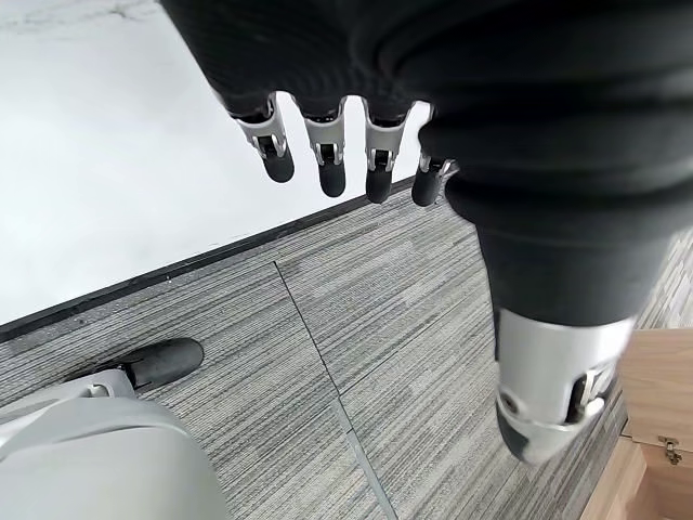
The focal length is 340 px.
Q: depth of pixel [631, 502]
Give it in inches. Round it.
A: 43 inches
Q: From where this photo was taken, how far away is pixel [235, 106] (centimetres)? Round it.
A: 10 centimetres
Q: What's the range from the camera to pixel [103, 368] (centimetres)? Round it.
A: 49 centimetres
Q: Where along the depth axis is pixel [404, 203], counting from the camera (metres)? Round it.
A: 0.84 metres
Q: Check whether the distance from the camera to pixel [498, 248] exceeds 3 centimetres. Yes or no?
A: Yes
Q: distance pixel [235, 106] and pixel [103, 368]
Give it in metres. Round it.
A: 0.55 metres
